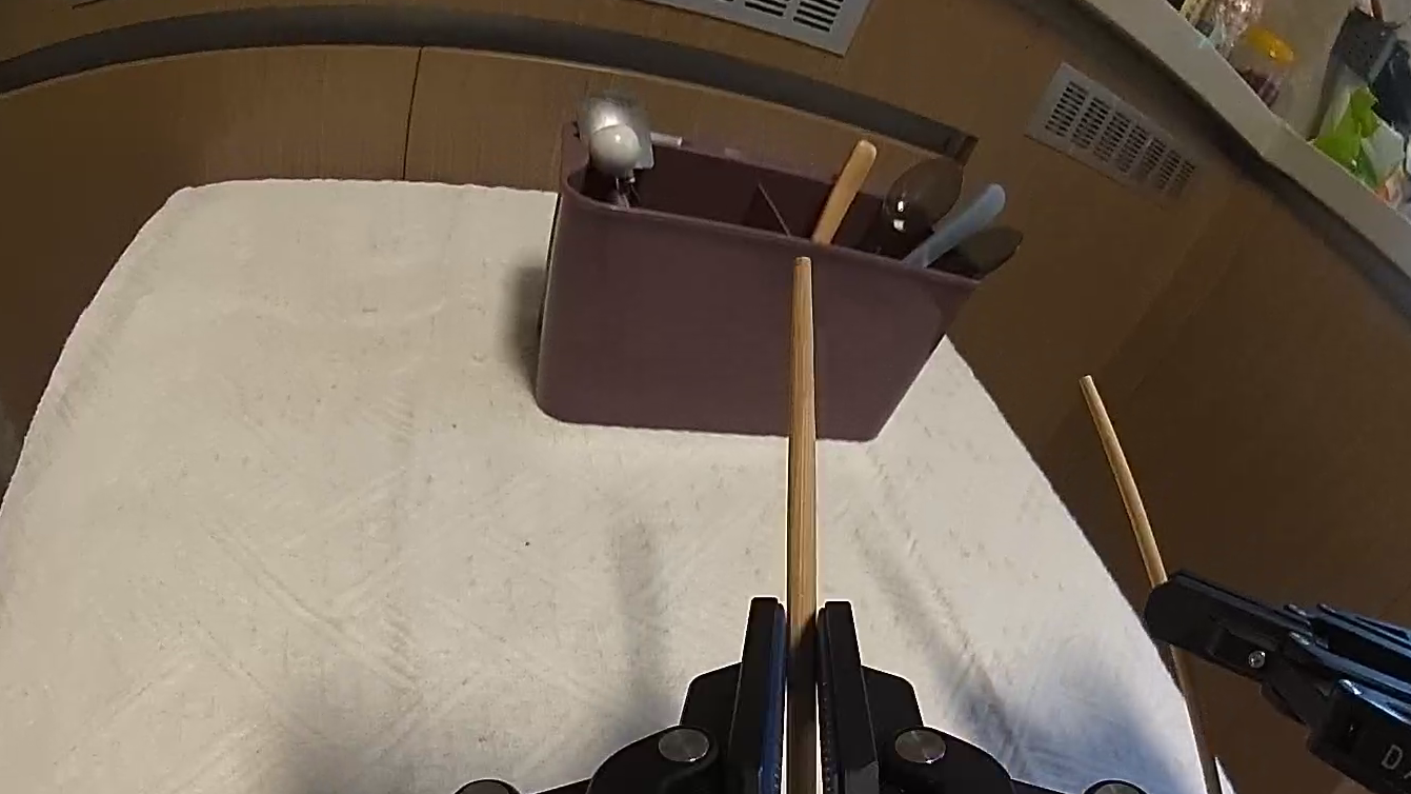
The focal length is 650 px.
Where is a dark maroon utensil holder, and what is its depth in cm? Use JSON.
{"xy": [667, 305], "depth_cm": 23.8}
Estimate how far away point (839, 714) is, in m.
0.086
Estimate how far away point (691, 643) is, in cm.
21.8
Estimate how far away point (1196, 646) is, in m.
0.150
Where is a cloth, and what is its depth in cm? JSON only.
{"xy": [305, 572], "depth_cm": 17.1}
